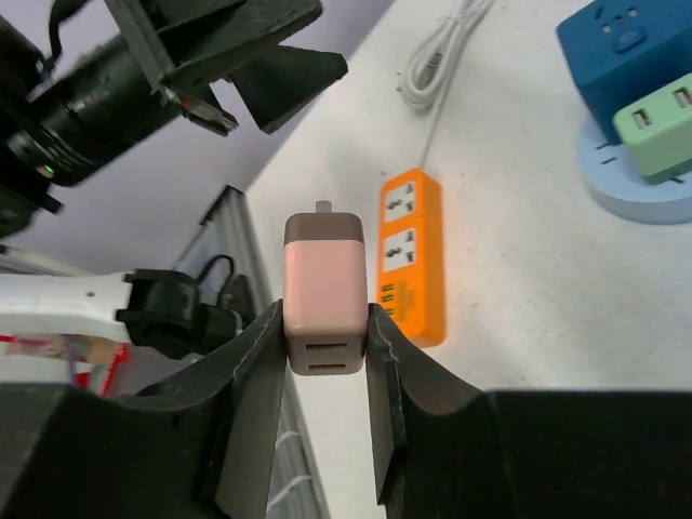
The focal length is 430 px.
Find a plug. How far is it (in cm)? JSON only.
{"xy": [654, 127], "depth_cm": 20.5}
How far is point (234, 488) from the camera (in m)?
0.084
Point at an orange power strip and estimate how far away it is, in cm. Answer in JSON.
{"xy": [412, 258], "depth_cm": 35.0}
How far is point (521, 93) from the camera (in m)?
0.369
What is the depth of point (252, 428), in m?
0.099
